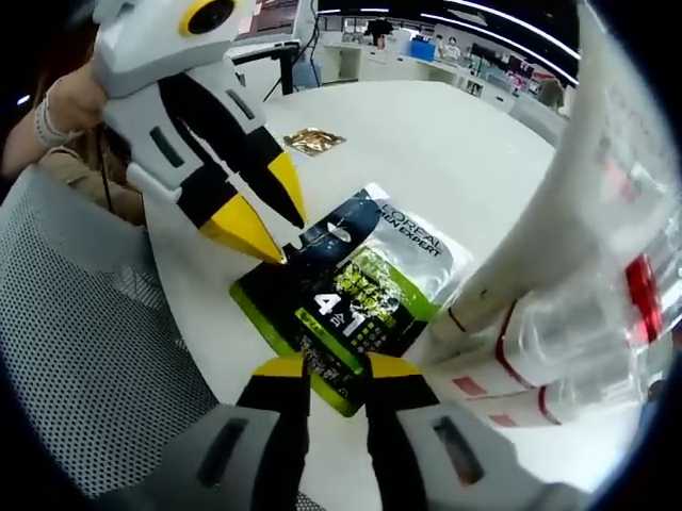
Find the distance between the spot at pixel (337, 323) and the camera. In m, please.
0.134 m
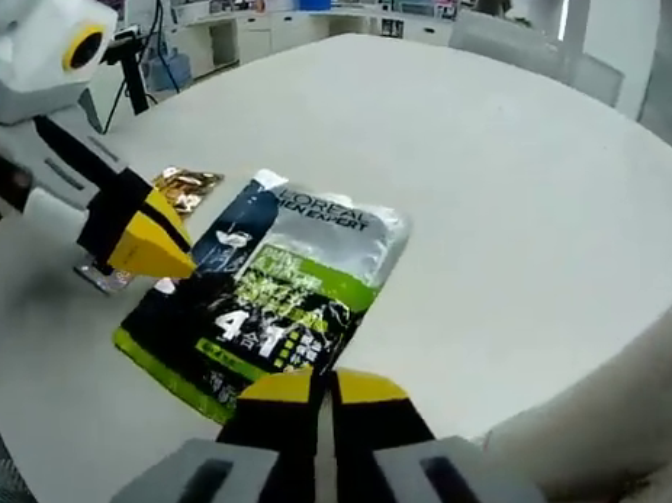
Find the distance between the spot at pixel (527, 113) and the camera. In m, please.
0.370 m
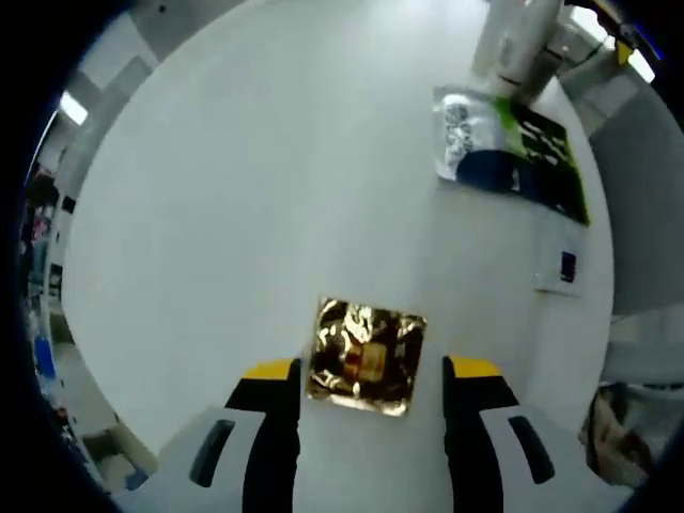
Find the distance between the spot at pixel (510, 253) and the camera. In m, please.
0.129 m
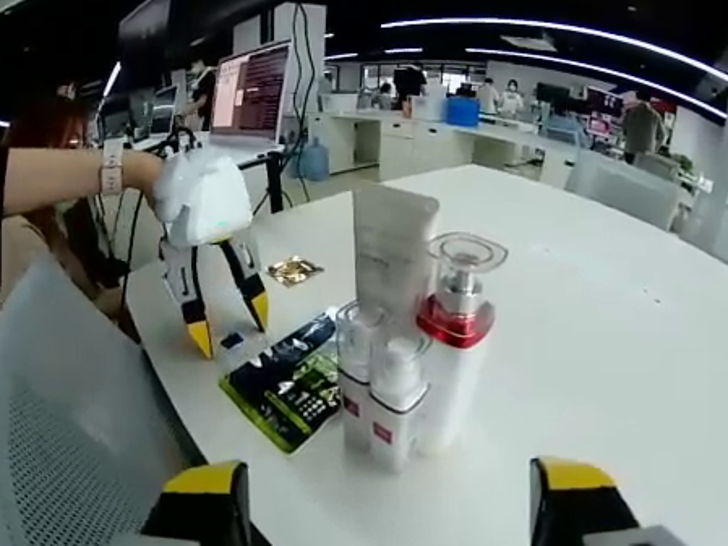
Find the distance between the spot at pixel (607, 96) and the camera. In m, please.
3.194 m
